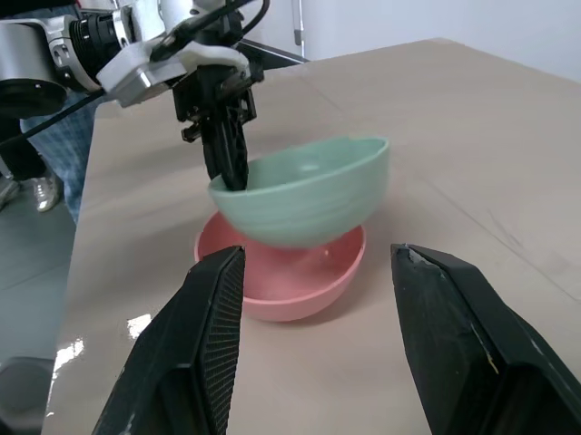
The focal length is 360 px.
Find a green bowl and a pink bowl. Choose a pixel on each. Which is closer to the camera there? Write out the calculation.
Green bowl: pixel (311, 192), depth ≈ 21.8 cm
Pink bowl: pixel (289, 283), depth ≈ 30.7 cm
Compare the depths: 21.8 < 30.7
Closer to the camera: green bowl
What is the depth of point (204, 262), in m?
0.085
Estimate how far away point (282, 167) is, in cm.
32.4
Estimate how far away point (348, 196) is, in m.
0.226
